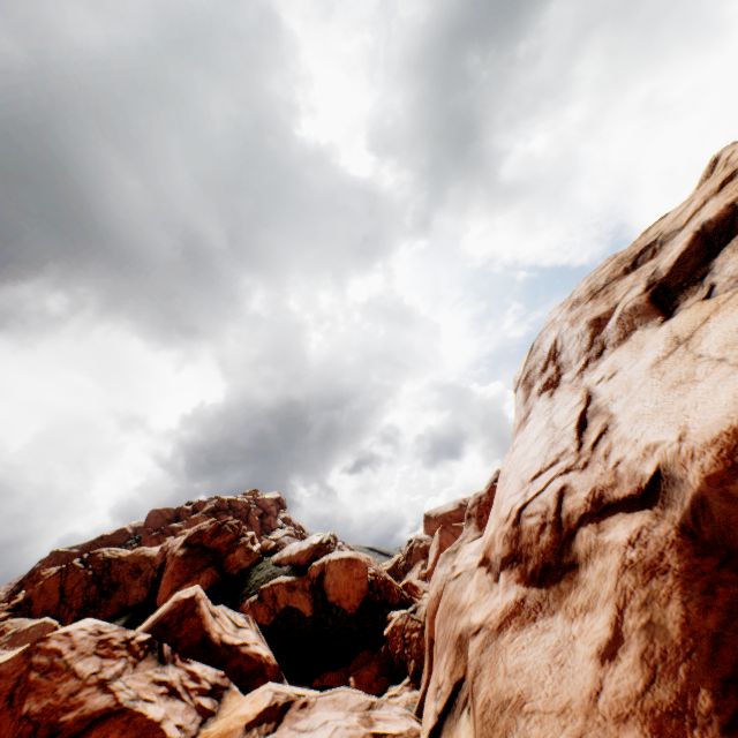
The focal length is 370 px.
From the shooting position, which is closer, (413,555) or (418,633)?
(418,633)

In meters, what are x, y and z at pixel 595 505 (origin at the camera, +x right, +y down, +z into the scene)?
(3.63, 2.19, 5.92)

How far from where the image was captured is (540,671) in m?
5.18

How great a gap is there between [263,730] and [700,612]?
12.8m

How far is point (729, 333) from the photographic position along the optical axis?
536cm

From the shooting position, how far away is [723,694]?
11.1 ft

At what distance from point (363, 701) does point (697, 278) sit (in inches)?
560

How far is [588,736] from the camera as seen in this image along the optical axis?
13.3 ft

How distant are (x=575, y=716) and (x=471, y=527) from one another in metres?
15.3

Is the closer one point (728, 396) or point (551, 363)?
point (728, 396)

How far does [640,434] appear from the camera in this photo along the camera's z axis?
5727 mm

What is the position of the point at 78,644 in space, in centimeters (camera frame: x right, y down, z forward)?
(-1026, 973, 1305)

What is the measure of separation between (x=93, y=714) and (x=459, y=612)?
11428 mm

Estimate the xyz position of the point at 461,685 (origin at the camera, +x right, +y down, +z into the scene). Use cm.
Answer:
(182, 620, 723)

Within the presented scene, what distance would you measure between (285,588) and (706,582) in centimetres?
4194

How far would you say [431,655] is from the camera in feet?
41.6

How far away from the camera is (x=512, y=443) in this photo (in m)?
12.3

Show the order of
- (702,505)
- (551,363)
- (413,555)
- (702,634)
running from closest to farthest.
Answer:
(702,634)
(702,505)
(551,363)
(413,555)

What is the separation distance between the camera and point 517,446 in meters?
11.4

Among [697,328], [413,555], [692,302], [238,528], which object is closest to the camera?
[697,328]

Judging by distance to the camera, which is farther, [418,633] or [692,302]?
[418,633]

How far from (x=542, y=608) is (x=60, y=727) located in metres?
14.0

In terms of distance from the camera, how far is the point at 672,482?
4691 mm
